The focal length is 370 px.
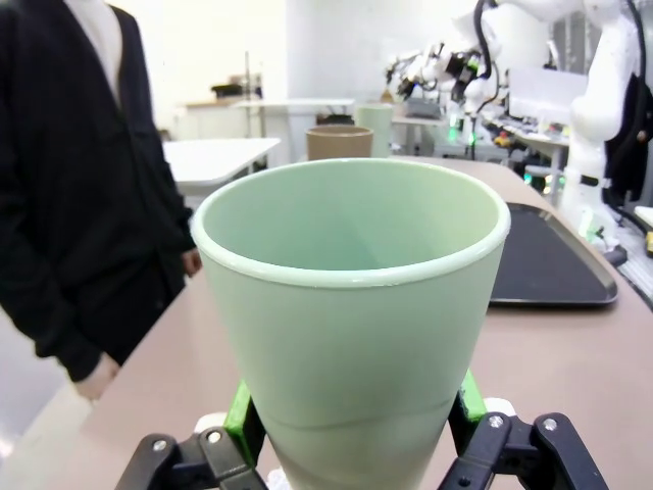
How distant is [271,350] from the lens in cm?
7.4

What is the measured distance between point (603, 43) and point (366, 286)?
1017 mm

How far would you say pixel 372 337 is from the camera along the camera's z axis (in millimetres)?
67

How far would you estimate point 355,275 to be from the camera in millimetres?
62

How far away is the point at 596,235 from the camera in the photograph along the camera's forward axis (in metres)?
0.794

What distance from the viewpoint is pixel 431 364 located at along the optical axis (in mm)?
75

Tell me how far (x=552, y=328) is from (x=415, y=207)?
1.067 ft

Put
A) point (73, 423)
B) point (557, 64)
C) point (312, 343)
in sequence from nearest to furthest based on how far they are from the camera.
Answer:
point (312, 343) → point (73, 423) → point (557, 64)

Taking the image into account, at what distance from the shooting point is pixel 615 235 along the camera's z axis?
910mm

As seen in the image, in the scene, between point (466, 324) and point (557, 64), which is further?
point (557, 64)

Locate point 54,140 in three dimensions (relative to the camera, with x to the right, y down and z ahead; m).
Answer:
(-0.371, -0.150, 0.394)

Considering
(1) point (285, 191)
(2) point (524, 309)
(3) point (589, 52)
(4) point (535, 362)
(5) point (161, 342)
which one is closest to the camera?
(1) point (285, 191)

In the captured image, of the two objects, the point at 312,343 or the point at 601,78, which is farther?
the point at 601,78

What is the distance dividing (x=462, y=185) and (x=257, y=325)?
7.0cm

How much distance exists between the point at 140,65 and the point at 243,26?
14.013 ft

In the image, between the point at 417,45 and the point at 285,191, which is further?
the point at 417,45

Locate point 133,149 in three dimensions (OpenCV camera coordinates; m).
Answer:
(-0.302, -0.157, 0.512)

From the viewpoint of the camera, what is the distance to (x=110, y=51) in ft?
1.525

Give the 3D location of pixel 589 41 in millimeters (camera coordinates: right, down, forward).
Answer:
(2980, -2372, 2959)

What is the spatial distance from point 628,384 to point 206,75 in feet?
16.790

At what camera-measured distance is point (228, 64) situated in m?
4.242

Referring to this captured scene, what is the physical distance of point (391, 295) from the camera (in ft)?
0.203

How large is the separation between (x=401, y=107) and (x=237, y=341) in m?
2.493
